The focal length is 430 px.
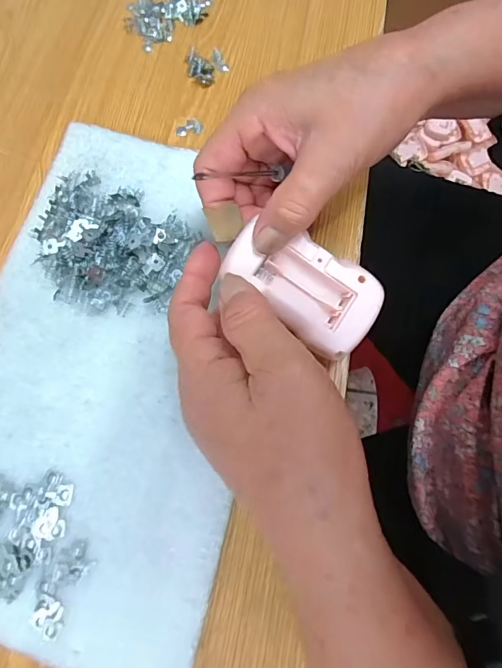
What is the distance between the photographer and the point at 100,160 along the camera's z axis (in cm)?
29.6

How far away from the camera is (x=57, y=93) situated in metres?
0.321

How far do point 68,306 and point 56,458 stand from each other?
0.089 metres

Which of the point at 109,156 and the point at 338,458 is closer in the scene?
the point at 338,458

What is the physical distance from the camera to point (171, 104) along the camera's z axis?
0.315 metres

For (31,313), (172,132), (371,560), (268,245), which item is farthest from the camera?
(172,132)

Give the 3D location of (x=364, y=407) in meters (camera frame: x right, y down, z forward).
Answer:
(0.253, 0.148, 1.010)

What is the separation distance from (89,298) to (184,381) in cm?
11.5

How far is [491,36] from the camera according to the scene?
7.14 inches

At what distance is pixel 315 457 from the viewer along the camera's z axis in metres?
0.166

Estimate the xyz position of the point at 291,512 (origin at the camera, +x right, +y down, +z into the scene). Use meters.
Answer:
(0.014, 0.061, 0.169)

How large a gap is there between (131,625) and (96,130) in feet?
1.010

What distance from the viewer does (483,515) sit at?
0.293 meters

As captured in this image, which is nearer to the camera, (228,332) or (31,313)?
(228,332)

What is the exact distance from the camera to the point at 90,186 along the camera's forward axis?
0.934 ft

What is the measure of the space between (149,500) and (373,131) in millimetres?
221

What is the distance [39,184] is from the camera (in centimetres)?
30.1

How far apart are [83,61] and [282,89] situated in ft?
0.807

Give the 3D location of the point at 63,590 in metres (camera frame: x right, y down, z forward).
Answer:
(-0.097, 0.127, 0.247)

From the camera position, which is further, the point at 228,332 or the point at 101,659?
the point at 101,659

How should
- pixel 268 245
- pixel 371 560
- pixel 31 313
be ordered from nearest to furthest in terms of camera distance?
pixel 371 560
pixel 268 245
pixel 31 313

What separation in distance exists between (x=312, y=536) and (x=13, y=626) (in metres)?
0.179

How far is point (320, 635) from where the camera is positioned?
0.566ft
